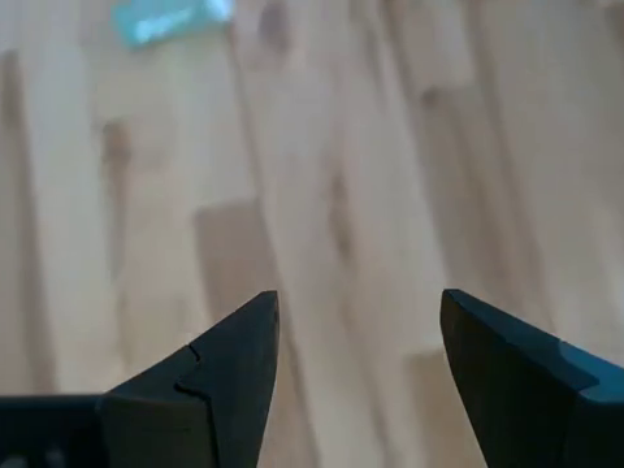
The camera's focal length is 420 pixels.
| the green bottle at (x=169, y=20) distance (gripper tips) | 8.5 in. |
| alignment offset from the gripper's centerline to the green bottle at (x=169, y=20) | Left by 4.0 in, up by 3.4 in. |
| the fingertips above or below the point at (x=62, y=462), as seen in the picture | Above. |
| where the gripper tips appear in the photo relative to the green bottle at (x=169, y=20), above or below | Below. |
